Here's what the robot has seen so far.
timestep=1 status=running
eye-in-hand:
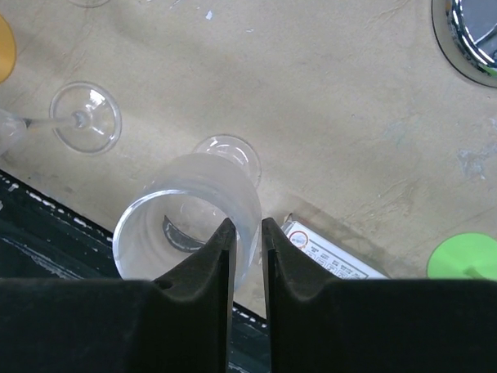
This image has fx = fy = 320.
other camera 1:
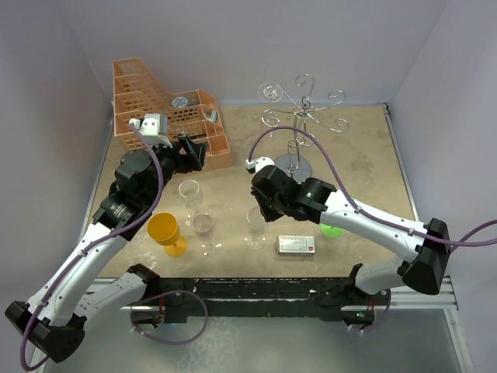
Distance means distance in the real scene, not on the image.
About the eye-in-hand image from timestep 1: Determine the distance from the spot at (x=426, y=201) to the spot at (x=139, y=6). 0.315 m
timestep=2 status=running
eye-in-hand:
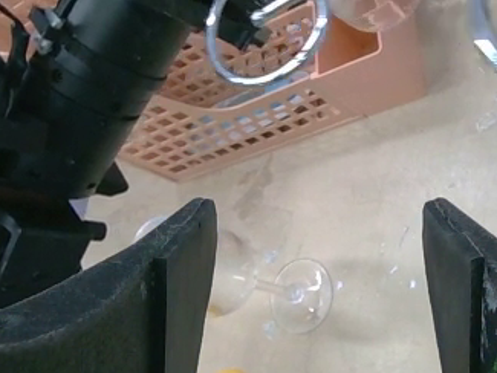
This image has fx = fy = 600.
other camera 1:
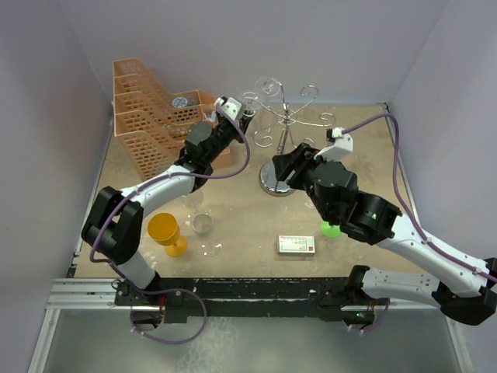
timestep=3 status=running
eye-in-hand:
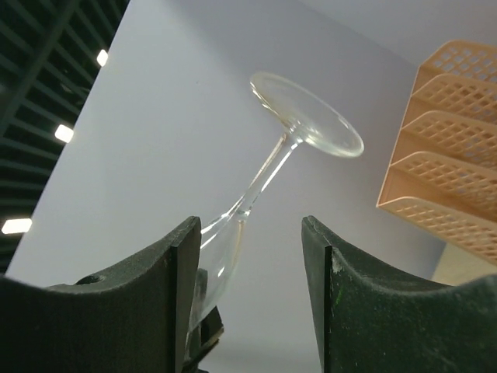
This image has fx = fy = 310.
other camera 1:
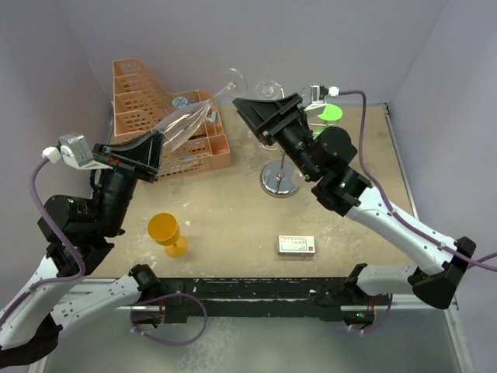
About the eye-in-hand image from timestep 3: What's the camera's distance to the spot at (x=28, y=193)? 2.515 m
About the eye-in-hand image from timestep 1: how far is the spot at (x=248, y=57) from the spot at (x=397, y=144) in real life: 0.155 m
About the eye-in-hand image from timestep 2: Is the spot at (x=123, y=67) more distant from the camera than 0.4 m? no
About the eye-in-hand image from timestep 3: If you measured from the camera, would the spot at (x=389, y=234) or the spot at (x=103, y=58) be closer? the spot at (x=389, y=234)
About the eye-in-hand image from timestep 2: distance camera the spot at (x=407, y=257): 0.502 m
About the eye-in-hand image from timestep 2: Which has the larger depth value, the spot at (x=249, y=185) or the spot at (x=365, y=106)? the spot at (x=249, y=185)
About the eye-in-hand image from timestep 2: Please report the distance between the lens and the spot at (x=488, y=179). 0.474 m
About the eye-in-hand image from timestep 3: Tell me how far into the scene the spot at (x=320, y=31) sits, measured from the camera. 0.736 m
